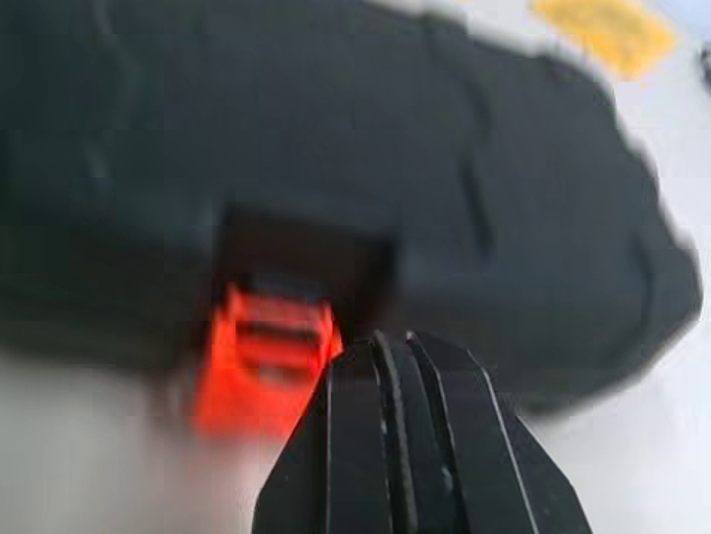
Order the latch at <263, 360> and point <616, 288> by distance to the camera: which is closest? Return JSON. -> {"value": "latch at <263, 360>"}
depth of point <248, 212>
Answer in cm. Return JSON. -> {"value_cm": 12.1}
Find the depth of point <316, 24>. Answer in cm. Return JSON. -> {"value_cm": 18.3}
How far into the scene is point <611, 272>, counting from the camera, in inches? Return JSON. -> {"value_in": 6.3}
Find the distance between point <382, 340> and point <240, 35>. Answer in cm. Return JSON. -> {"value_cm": 11.5}
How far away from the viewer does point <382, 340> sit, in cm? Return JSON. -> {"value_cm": 8.0}
